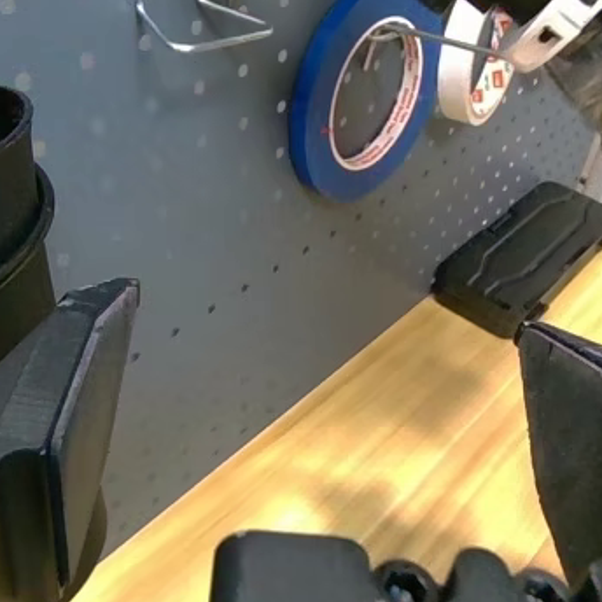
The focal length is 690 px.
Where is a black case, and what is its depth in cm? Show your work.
Location: (504, 277)
Edge pixels: (494, 224), (559, 288)
Apparent span = √((559 − 494)² + (288 − 224)²) = 91 px
True span ≈ 7.2 cm
Distance from the camera = focal length × true span ÷ apparent span = 690 × 7.2 ÷ 91 = 54.6 cm
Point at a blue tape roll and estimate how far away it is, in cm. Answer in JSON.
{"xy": [375, 2], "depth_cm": 32.3}
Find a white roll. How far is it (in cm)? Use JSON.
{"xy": [469, 102], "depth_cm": 41.2}
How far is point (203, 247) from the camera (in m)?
0.316
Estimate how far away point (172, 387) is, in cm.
33.8
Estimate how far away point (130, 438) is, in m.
0.332
